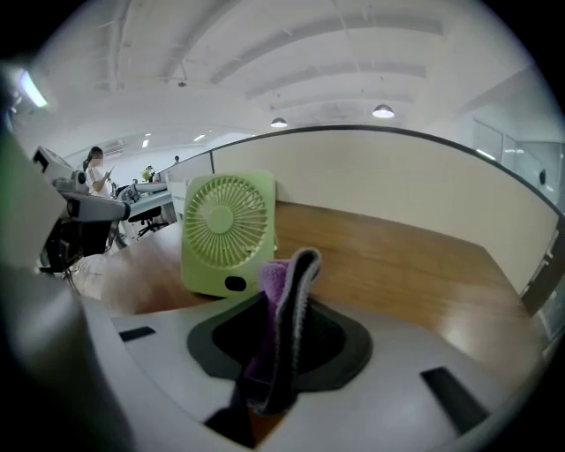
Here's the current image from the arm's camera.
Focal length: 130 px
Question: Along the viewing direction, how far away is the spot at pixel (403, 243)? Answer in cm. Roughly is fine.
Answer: Close to 24 centimetres.

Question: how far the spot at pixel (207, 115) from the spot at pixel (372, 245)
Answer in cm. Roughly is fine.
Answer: Roughly 501 centimetres in a straight line.

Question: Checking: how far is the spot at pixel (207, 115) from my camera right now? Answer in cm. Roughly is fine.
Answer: Approximately 299 centimetres.

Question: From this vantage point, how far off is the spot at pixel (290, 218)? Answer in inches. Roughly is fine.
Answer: Close to 15 inches.

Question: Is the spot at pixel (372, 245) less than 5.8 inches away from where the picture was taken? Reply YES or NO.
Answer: NO

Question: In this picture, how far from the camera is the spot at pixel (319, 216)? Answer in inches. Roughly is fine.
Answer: The camera is 15 inches from the spot at pixel (319, 216).

